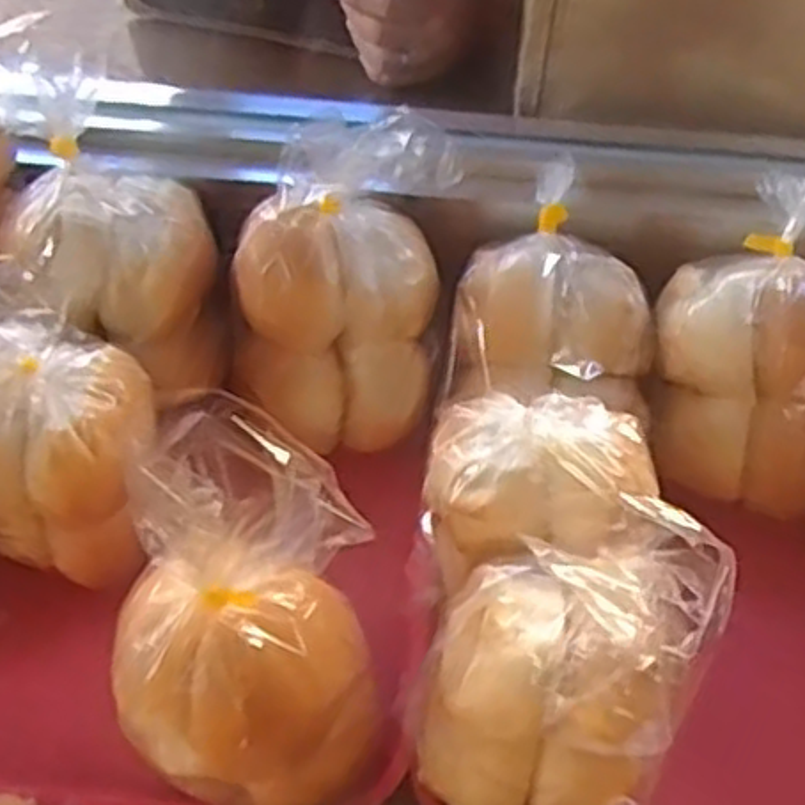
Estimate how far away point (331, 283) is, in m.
0.50
